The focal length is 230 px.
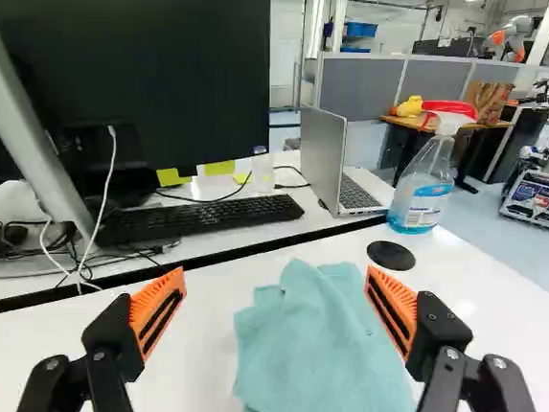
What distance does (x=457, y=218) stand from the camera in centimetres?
207.0

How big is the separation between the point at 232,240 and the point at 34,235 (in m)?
0.427

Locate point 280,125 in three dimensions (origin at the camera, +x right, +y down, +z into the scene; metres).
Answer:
(0.107, -1.630, 4.760)

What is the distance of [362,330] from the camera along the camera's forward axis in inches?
11.00

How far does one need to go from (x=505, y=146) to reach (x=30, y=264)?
12.218 ft

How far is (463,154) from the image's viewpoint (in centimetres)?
265.2

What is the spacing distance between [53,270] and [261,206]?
419 mm

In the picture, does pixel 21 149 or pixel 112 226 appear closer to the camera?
pixel 21 149

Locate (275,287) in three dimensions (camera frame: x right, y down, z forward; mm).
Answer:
(1, 139, 379)

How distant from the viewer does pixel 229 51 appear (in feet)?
1.434

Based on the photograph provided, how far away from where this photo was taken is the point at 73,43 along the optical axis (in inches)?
13.63

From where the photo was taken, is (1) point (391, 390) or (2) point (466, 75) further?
(2) point (466, 75)

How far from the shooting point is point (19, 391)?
0.234 metres

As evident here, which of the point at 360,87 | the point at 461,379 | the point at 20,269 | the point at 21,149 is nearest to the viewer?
the point at 461,379

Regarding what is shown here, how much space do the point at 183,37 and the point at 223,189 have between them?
386 mm

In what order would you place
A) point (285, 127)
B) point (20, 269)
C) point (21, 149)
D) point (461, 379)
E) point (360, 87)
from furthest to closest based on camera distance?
1. point (285, 127)
2. point (360, 87)
3. point (20, 269)
4. point (21, 149)
5. point (461, 379)

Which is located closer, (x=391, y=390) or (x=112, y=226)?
(x=391, y=390)

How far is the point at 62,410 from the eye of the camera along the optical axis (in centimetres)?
8.8

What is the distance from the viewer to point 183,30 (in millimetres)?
395

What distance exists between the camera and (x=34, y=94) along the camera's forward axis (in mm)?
350

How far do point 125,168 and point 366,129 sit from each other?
2.270 meters

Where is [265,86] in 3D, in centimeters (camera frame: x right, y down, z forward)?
(-1.9, -24.8, 49.7)

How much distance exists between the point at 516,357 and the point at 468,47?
10.974 ft
